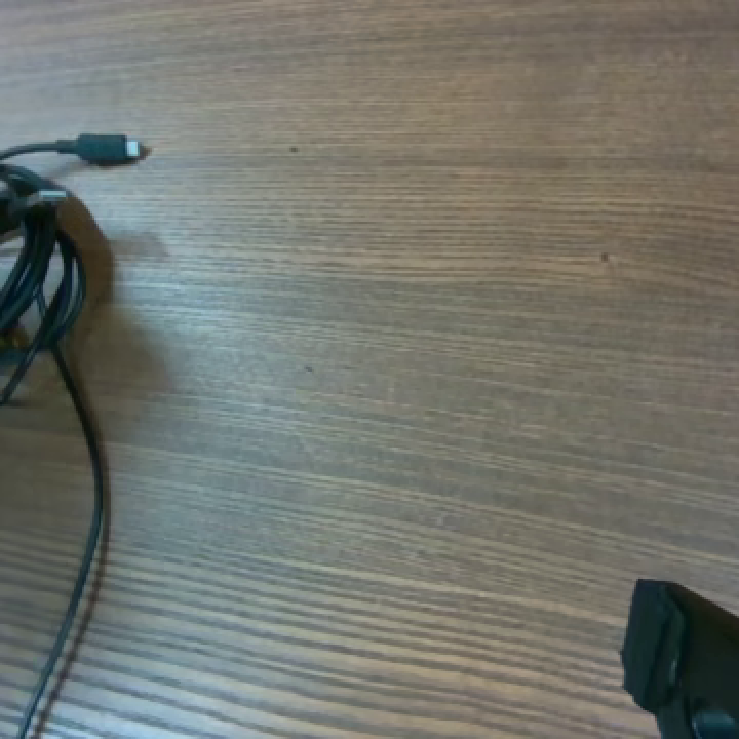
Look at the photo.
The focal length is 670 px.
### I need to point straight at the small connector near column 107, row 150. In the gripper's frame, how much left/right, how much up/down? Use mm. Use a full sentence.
The in-plane displacement from the gripper axis to the small connector near column 107, row 150 amounts to 105mm left and 33mm up.

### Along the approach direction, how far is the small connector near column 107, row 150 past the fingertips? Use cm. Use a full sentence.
Counting only the direction the gripper points, the small connector near column 107, row 150 is ahead of the jaw tips by 26.3cm.

